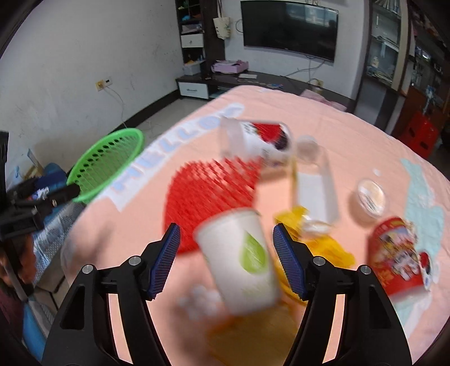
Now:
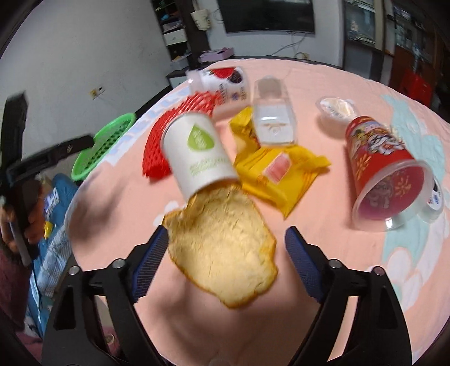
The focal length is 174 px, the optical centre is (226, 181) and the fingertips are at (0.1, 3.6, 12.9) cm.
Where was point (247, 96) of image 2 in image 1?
[288, 163]
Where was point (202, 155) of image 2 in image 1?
[256, 278]
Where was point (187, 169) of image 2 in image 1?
[237, 289]
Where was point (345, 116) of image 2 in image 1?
[376, 206]
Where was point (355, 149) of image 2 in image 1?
[381, 257]
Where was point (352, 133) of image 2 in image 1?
[382, 236]
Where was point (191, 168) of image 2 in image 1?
[242, 290]
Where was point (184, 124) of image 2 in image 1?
[232, 231]
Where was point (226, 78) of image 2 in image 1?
[271, 141]
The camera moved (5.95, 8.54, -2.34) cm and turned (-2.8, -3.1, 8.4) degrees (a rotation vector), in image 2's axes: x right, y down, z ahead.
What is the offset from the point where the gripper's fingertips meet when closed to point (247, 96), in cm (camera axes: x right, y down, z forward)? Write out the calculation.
In image 1: (288, 163)
Lens distortion: too large to triangulate
Estimated depth ≈ 24.5 cm
Right of the camera ≈ 3.3 cm
Down from the camera ≈ -13.2 cm
Offset = (right, down, depth) − fingertips = (3.3, -13.2, 24.5) − (0.1, 3.6, 12.9) = (3.2, -16.8, 11.6) cm
Is that point where the fingertips would close? no
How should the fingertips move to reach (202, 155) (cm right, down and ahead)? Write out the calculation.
In image 1: (256, 278)
Lens distortion: too large to triangulate
Estimated depth ≈ 14.2 cm
Right of the camera = (x − centre x) × depth / focal length = (202 − 226) × 14.2 / 174 = -2.0 cm
Down from the camera = (y − centre y) × depth / focal length = (155 − 181) × 14.2 / 174 = -2.1 cm
Offset = (right, down, depth) − fingertips = (-2.0, -2.1, 14.2) − (0.1, 3.6, 12.9) = (-2.1, -5.7, 1.3) cm
Is that point where the fingertips would close? no
